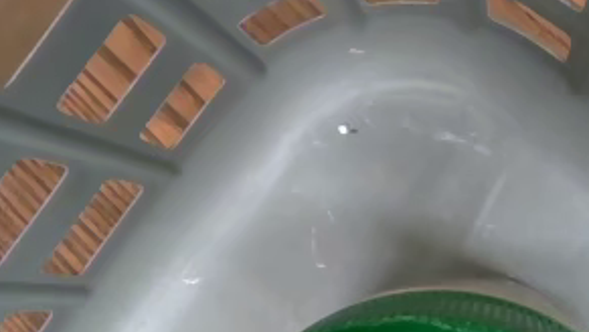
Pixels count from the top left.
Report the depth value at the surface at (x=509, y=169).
Close to 14.4 cm.
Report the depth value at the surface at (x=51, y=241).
Close to 14.3 cm.
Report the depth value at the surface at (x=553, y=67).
Close to 12.9 cm.
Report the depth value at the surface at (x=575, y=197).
Close to 13.8 cm.
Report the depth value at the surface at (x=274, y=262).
Close to 16.2 cm.
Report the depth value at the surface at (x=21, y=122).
Close to 11.9 cm.
